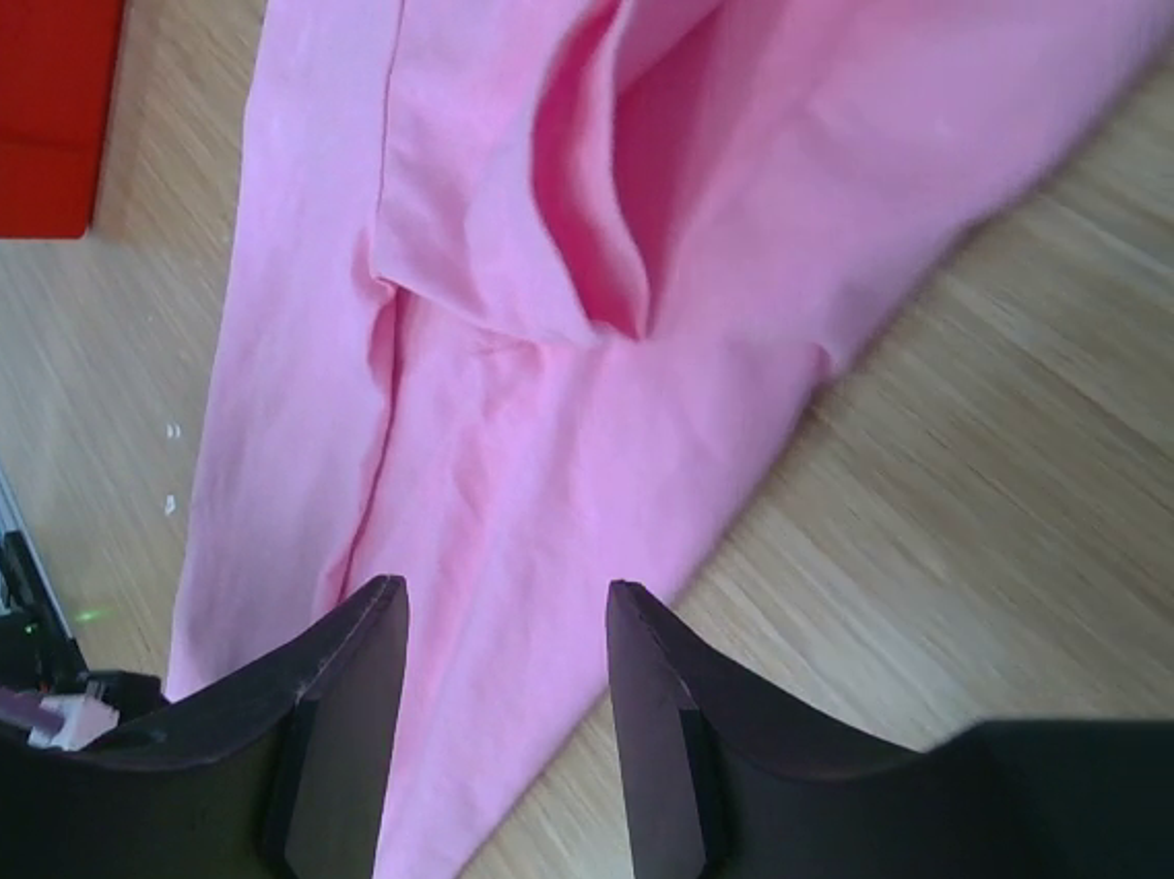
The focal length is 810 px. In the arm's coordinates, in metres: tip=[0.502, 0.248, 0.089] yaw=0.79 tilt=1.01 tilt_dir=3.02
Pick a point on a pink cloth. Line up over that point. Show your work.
Pink cloth: pixel (562, 248)
Where the gripper would land: (702, 540)
Offset right in the picture ≈ -0.031 m
Offset up in the picture ≈ 0.071 m
Picture right, in the arm's axes = (cos(yaw), sin(yaw)) = (cos(0.79), sin(0.79)) = (0.704, 0.710)
Picture up, in the arm's axes = (-sin(yaw), cos(yaw)) = (-0.710, 0.704)
Move = offset right × picture right + offset up × picture up = -0.031 × (0.704, 0.710) + 0.071 × (-0.710, 0.704) = (-0.072, 0.028) m
Target = tip + move = (0.502, 0.248) + (-0.072, 0.028) = (0.430, 0.276) m
Length of the move = √((-0.072)² + 0.028²) = 0.077 m
Lined up already (within 0.02 m)? 0.077 ≥ 0.02, so no
